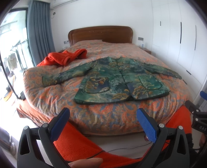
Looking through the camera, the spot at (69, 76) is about 21.0 inches away.
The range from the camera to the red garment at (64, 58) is 29.8 inches.
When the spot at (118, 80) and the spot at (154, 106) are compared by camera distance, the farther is the spot at (118, 80).
